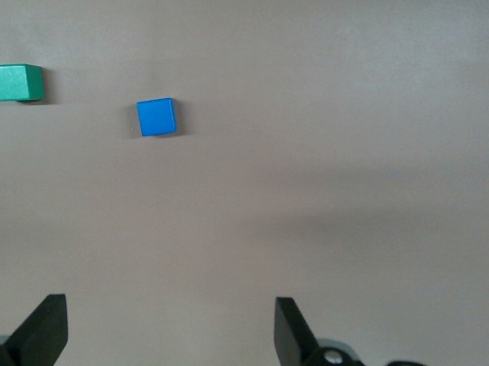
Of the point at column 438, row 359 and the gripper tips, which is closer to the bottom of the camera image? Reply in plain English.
The point at column 438, row 359 is closer to the bottom edge than the gripper tips.
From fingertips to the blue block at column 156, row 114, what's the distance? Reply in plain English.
Estimated at 0.372 m.
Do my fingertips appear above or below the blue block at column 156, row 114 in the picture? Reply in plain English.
The fingertips appear below the blue block at column 156, row 114 in the picture.
